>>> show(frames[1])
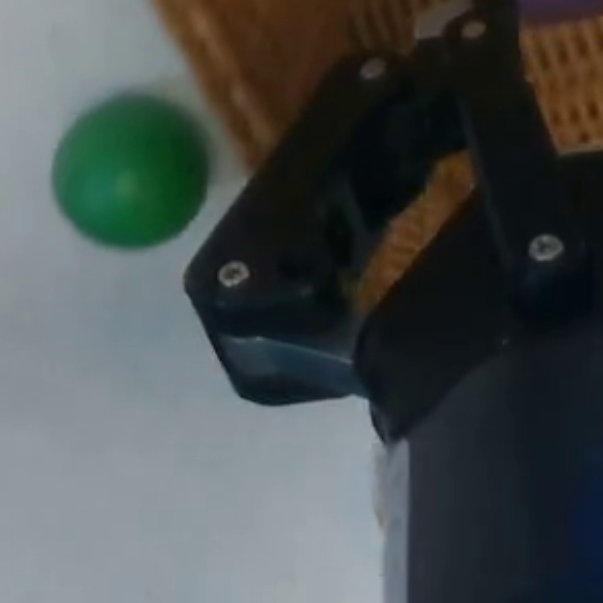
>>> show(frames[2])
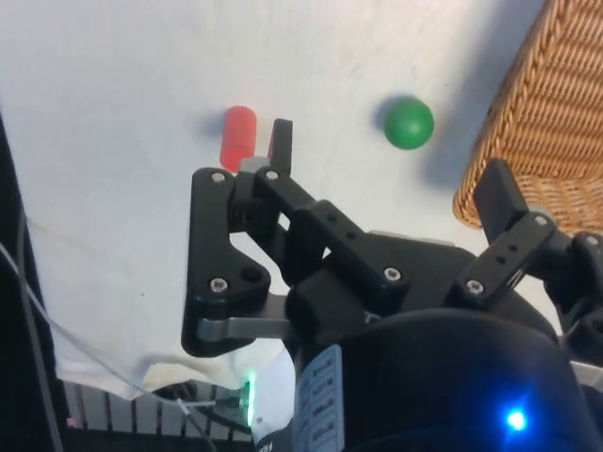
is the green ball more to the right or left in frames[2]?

right

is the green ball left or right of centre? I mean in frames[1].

left

